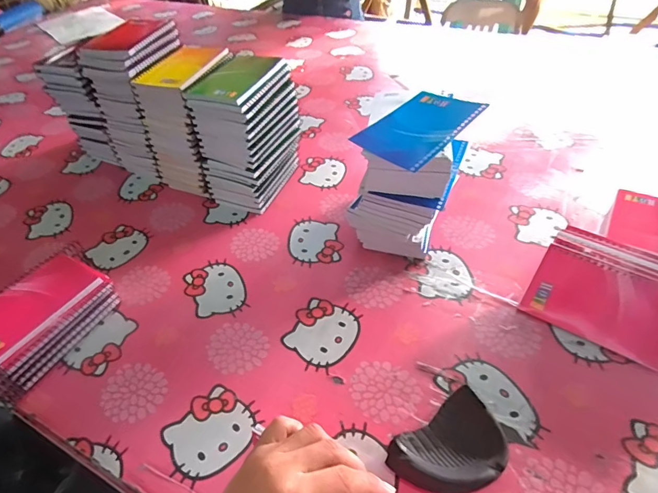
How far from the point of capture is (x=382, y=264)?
526 millimetres

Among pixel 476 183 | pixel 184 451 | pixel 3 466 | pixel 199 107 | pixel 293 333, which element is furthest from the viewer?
pixel 3 466

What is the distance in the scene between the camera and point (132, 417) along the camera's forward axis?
0.388m

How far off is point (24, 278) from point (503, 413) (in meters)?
0.529

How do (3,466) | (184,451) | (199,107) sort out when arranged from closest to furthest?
(184,451) → (199,107) → (3,466)

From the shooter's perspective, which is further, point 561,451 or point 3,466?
point 3,466

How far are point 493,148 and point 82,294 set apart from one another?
64.5 centimetres

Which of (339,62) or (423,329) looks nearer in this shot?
(423,329)

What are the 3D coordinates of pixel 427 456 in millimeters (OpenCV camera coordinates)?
(83, 179, 356)

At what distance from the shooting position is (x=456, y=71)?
1017mm

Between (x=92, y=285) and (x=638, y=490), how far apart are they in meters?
0.544

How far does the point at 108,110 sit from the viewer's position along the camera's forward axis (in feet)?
1.981

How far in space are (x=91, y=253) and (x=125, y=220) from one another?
0.070 m

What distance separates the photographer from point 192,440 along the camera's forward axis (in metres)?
0.374

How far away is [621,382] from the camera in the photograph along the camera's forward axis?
1.372 feet

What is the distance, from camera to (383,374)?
1.386 feet

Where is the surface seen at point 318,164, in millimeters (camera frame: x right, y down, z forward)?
(-19, -138, 679)

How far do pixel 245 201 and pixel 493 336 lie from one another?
1.185 feet

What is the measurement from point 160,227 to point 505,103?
26.82 inches

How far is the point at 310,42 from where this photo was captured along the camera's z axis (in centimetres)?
106.6

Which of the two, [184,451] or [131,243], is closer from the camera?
[184,451]

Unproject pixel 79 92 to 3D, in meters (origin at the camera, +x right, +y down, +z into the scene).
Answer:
(-0.383, -0.237, 0.592)

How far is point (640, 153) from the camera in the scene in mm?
687
